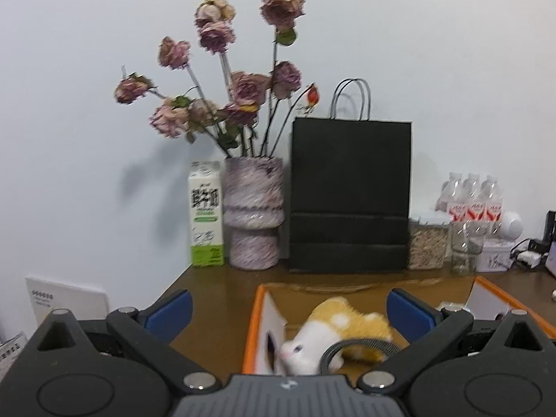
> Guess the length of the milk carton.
23.5 centimeters
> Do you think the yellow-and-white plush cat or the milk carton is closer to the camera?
the yellow-and-white plush cat
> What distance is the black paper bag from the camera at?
62.1 centimeters
